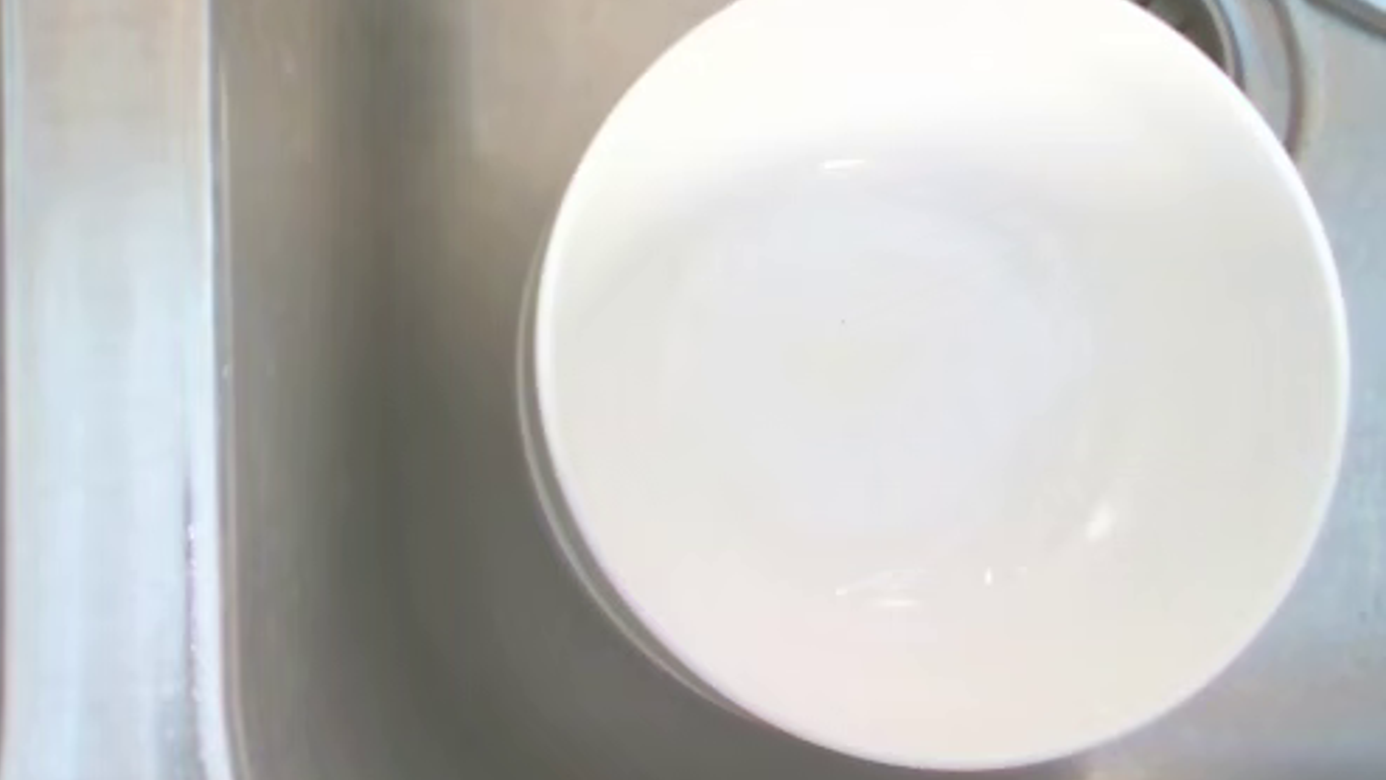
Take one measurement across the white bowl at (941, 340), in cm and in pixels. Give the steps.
Actual size ≈ 14.5 cm
Opposite edges: (552, 229), (1327, 487)
Apparent size = √((1327 − 552)² + (487 − 229)²) = 817 px
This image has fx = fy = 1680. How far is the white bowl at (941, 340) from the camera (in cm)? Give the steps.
Depth = focal length × actual size / apparent size = 1680 × 14.5 / 817 = 29.8 cm
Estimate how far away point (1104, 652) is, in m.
0.306
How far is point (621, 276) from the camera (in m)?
0.314
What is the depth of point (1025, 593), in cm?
31.5
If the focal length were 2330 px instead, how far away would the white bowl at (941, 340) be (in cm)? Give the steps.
Depth = focal length × actual size / apparent size = 2330 × 14.5 / 817 = 41.4 cm
